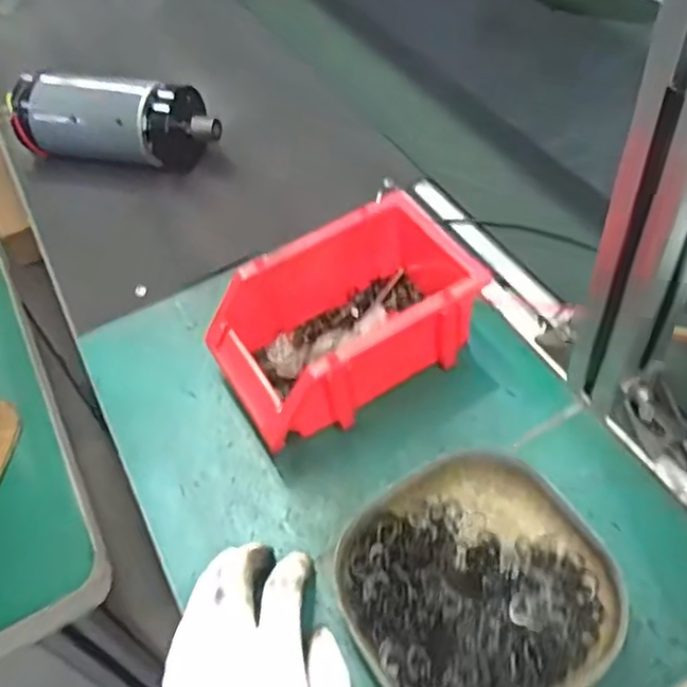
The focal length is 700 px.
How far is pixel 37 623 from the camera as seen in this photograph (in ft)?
1.435

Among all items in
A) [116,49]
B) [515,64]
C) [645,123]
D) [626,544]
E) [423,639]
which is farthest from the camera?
[116,49]

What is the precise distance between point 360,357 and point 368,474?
0.278 feet

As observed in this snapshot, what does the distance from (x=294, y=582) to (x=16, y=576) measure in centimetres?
18.0

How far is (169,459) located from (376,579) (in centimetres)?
17.7

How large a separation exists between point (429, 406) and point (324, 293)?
4.85 inches

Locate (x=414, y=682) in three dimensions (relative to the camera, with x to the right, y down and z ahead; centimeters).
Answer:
(3.8, 18.4, 38.8)

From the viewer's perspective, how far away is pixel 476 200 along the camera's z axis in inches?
24.76

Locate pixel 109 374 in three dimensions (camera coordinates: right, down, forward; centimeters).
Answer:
(-18.7, 2.5, 56.5)

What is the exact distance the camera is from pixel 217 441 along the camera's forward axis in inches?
19.95

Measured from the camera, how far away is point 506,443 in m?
0.486

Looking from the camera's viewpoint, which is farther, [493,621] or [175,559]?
[175,559]

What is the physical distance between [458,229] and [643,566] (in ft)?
1.021

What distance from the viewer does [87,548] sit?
0.449 m

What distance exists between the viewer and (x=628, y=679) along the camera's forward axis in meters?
0.390

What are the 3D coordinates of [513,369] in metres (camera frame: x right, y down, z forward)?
(0.125, 0.019, 0.518)

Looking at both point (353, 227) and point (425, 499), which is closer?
point (425, 499)

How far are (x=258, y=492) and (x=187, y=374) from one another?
123 millimetres

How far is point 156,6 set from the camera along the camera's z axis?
951 millimetres

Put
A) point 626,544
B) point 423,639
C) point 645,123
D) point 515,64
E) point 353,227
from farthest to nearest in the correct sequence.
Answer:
1. point 515,64
2. point 353,227
3. point 626,544
4. point 423,639
5. point 645,123

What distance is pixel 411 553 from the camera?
1.396 feet

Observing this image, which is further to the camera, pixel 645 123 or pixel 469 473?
pixel 469 473

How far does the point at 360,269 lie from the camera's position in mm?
559
